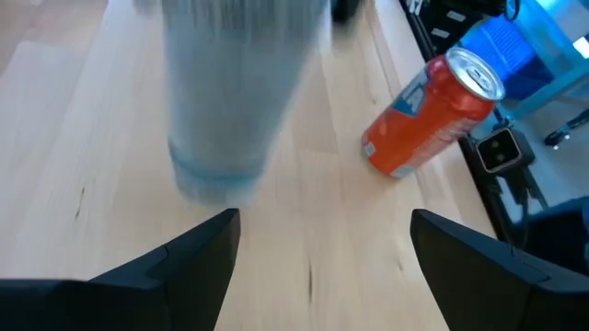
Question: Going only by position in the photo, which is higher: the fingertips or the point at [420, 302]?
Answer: The fingertips.

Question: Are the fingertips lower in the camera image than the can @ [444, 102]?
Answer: Yes.

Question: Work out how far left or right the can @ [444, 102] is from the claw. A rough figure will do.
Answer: 103 mm right.

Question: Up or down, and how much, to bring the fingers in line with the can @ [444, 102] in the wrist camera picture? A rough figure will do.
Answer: 25 mm up.

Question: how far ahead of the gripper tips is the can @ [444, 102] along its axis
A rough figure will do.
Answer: 135 mm.

